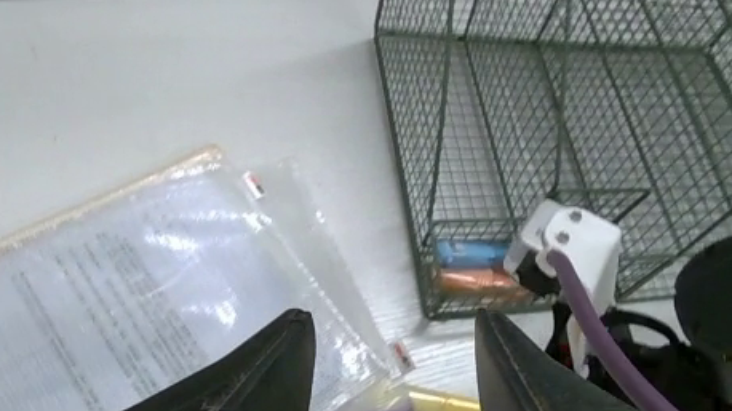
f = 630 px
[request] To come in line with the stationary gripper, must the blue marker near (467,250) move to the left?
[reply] yes
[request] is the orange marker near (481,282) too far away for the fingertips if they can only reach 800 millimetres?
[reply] no
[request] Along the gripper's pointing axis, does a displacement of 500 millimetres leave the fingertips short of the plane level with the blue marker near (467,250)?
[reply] no
